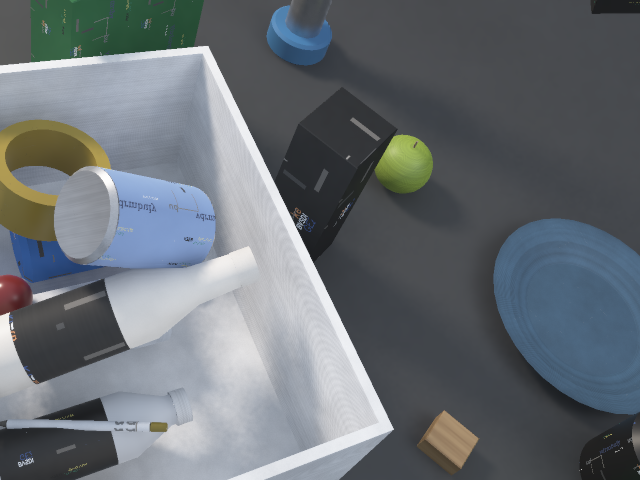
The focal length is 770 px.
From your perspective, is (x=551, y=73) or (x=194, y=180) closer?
(x=194, y=180)

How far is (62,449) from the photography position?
1.963 ft

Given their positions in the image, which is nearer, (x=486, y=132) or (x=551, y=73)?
(x=486, y=132)

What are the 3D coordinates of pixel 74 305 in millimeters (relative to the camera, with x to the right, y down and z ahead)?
(-187, 50, 582)

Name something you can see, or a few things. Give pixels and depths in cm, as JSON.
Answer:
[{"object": "bottle", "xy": [110, 317], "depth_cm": 58.1}, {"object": "pen", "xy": [87, 425], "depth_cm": 60.6}]

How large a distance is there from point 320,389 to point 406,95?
20.36 inches

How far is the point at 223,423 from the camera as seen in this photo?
2.335 ft

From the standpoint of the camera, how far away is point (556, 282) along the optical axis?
930 millimetres

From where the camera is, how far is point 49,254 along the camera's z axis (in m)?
0.687

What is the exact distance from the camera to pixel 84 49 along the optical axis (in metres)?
0.716

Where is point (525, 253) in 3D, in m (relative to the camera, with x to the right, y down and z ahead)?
(0.249, 0.016, 0.928)

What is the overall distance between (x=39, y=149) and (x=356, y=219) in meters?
0.363

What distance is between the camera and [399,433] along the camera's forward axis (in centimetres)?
76.3

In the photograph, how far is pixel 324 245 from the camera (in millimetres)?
822

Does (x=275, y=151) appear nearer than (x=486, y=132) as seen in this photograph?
Yes

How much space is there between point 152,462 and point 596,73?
90.6 centimetres

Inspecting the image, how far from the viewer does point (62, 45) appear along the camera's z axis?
70.8cm

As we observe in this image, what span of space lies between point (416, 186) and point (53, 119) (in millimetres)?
412
